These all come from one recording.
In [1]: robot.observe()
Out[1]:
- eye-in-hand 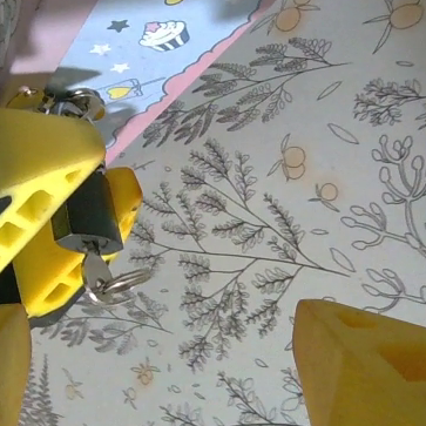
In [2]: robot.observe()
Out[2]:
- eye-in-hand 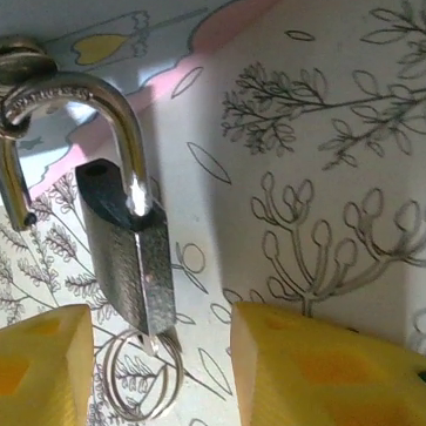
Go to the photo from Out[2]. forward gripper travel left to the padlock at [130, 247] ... 0.7 cm
